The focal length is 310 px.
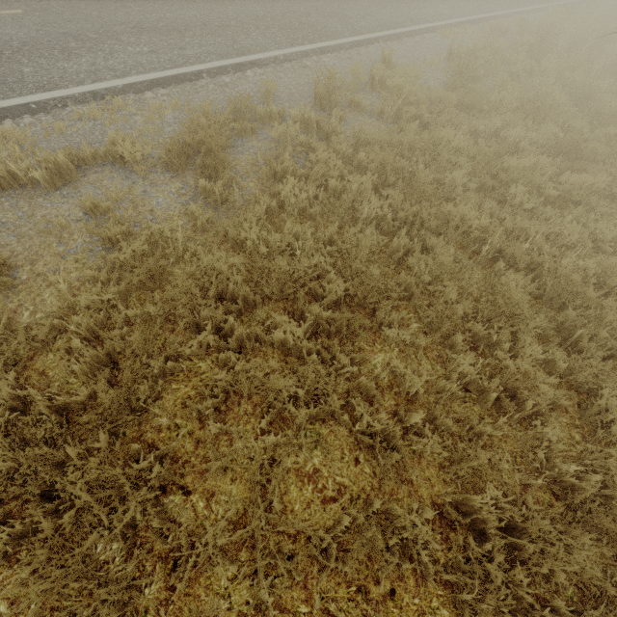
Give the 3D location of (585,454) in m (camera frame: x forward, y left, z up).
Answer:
(3.24, -2.91, -1.53)

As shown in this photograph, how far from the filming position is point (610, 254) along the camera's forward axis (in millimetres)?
5230

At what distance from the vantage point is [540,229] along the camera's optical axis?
452cm

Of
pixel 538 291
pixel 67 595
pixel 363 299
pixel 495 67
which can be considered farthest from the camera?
pixel 495 67

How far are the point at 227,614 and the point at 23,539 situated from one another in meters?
1.65

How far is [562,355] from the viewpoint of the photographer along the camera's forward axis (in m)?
3.59

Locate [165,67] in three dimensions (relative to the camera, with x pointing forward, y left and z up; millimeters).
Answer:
(6320, 2933, 4928)

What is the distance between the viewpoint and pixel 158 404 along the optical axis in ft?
9.89

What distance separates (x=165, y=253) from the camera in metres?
4.10

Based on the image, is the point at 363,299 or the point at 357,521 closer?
the point at 357,521

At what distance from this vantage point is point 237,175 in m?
4.96

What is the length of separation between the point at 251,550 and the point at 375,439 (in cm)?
143

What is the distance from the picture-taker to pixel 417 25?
1009 cm

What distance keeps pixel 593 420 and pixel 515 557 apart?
1779mm

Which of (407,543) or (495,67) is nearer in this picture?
(407,543)

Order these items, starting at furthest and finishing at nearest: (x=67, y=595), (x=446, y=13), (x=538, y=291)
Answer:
(x=446, y=13) → (x=538, y=291) → (x=67, y=595)

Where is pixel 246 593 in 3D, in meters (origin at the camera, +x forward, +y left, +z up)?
(2.39, 0.48, -2.21)

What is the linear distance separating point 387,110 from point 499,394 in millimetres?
6221

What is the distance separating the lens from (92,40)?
644 cm

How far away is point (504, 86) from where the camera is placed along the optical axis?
7457 millimetres

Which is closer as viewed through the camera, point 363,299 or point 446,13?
point 363,299

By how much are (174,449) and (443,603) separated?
260 centimetres

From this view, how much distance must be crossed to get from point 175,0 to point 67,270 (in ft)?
30.0
